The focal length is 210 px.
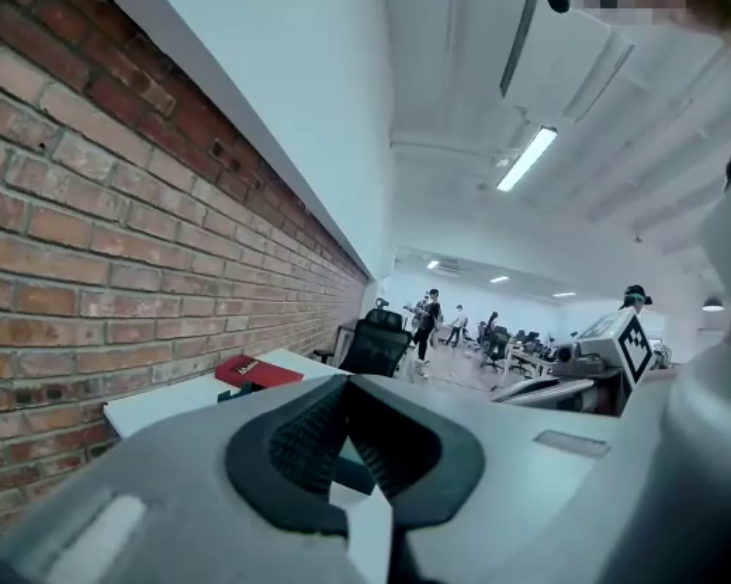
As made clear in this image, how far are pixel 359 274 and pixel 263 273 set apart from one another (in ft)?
6.399

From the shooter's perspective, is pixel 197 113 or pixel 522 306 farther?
pixel 522 306

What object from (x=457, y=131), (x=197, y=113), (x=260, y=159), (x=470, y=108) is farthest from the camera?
(x=457, y=131)

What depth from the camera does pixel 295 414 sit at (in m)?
0.067

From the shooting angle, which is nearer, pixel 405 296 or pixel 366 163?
pixel 366 163

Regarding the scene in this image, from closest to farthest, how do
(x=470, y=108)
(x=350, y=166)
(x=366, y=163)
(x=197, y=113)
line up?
(x=197, y=113) < (x=350, y=166) < (x=366, y=163) < (x=470, y=108)

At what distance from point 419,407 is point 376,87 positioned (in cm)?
169.5

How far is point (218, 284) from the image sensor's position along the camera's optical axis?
529 mm

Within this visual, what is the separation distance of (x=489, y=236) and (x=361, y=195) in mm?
2909

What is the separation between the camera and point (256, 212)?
0.612 m

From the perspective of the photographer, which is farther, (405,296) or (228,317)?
(405,296)

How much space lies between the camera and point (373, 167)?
4.841 ft

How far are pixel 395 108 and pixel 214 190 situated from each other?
2.376 metres

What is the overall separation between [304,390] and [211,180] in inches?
22.61

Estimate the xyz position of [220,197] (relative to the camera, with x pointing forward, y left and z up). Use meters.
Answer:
(0.448, 0.380, 0.248)

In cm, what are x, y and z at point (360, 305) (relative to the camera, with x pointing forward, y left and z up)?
(340.5, 7.7, -21.6)

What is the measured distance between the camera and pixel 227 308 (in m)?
0.586

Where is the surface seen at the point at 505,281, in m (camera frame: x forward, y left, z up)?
(4.866, -3.476, 0.217)

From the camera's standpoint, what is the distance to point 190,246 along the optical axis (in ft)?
1.326

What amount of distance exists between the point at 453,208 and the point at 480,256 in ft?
3.007

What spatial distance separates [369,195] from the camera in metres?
1.537

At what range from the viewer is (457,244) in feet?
11.139

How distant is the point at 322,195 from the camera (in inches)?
29.94
